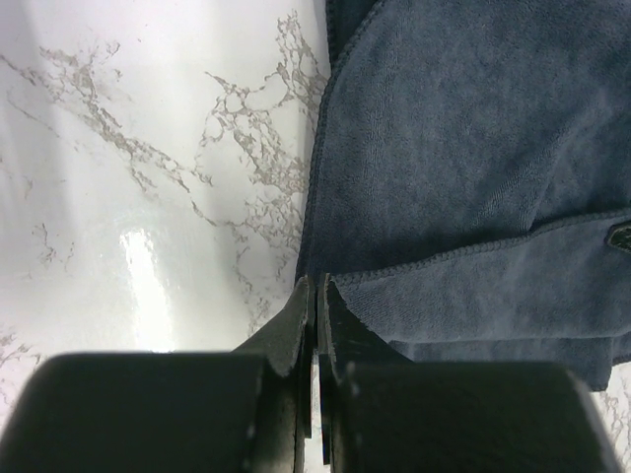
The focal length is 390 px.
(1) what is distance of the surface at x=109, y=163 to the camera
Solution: The estimated depth of the surface at x=109, y=163 from the camera is 7.3 in.
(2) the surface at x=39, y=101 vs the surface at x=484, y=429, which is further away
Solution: When the surface at x=39, y=101 and the surface at x=484, y=429 are compared by camera distance, the farther is the surface at x=39, y=101.
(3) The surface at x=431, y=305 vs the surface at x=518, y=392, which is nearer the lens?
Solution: Measured from the camera, the closer of the surface at x=431, y=305 and the surface at x=518, y=392 is the surface at x=518, y=392.
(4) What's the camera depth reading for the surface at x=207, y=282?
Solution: From where the picture was taken, the surface at x=207, y=282 is about 8.1 in away.
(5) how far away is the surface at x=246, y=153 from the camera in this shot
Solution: The surface at x=246, y=153 has a depth from the camera of 8.0 in.
